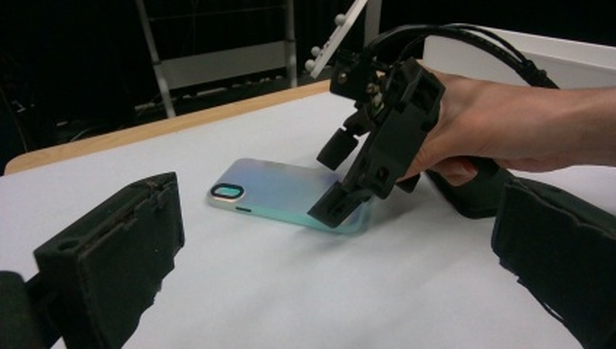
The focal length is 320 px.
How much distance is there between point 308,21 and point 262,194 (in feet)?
7.662

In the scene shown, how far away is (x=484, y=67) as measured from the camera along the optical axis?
0.414 m

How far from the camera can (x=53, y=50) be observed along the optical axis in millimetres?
1433

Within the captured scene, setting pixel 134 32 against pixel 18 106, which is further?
pixel 134 32

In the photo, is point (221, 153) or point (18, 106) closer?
point (221, 153)

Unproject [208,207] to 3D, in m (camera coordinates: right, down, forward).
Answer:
(-0.092, 0.030, 0.292)

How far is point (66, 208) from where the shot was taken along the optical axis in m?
0.293

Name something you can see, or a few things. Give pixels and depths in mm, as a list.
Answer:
- case (276, 191): 296 mm

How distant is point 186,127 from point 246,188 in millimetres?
230

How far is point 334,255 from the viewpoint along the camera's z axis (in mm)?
245

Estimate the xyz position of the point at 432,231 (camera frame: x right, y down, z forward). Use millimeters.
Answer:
(104, 48, 264)

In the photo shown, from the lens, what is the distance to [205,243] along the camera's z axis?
0.256 meters

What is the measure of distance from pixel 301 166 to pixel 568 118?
21.8 centimetres

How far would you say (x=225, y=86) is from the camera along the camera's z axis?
7.171 ft

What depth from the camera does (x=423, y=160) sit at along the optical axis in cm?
21.4

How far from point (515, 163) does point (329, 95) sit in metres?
0.339

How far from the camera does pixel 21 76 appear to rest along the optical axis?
1501mm

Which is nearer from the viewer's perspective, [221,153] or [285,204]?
[285,204]
